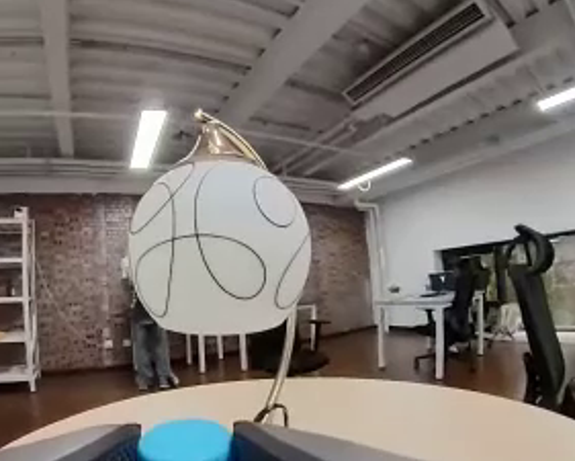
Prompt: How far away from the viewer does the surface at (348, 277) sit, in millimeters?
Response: 6073 millimeters

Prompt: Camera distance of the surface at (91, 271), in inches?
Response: 134.0 inches

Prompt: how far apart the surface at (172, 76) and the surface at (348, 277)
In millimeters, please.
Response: 4678 millimeters

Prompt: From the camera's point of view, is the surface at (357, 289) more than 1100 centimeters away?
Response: no

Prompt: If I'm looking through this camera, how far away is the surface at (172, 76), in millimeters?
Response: 2702 millimeters

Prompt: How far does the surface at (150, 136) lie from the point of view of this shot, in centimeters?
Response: 252.9 centimeters

